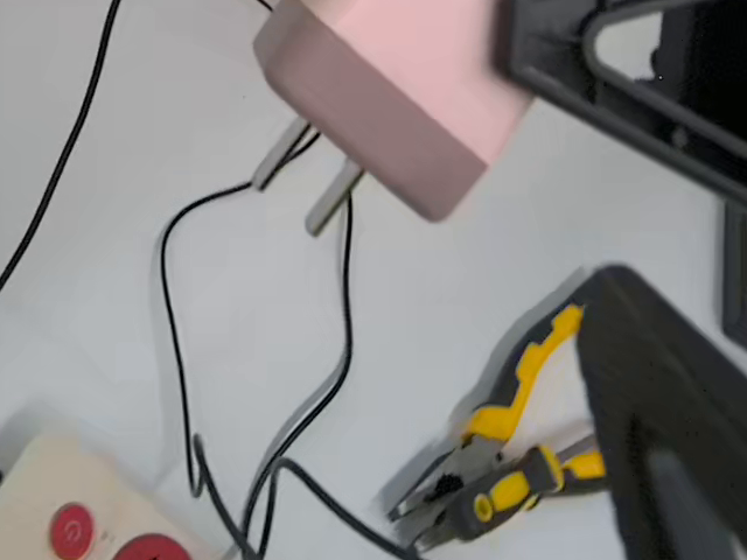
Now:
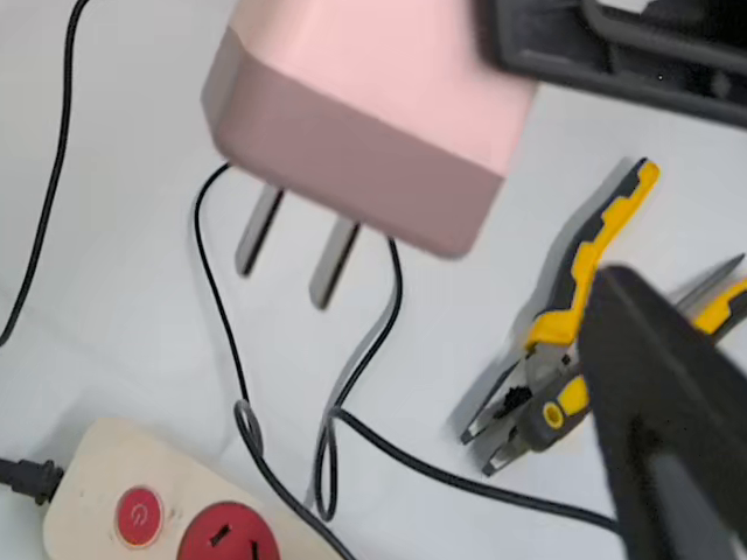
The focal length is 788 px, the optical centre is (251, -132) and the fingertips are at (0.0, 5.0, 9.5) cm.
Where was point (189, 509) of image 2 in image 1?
[121, 535]
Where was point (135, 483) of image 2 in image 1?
[72, 500]
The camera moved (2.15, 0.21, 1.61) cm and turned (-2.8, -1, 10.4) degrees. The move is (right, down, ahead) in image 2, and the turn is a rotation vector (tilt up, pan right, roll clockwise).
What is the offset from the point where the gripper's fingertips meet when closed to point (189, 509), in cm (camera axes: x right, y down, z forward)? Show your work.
Match in image 1: (121, 535)
Lens distortion: small, but non-square pixels can throw off triangulation
Depth by eye ≈ 28.7 cm
Right of the camera ≈ -2.3 cm
Down from the camera ≈ 21.9 cm
Offset = (right, down, depth) - fingertips = (-2.3, 21.9, 28.7) - (0.0, 5.0, 9.5) = (-2.3, 16.9, 19.2) cm
Would the fingertips close on that exact spot? no
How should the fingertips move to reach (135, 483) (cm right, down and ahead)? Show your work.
Match in image 1: (72, 500)
Lens distortion: small, but non-square pixels can throw off triangulation
Depth by eye ≈ 29.1 cm
Right of the camera ≈ -4.3 cm
Down from the camera ≈ 21.3 cm
Offset = (right, down, depth) - fingertips = (-4.3, 21.3, 29.1) - (0.0, 5.0, 9.5) = (-4.3, 16.3, 19.6) cm
Would the fingertips close on that exact spot? no
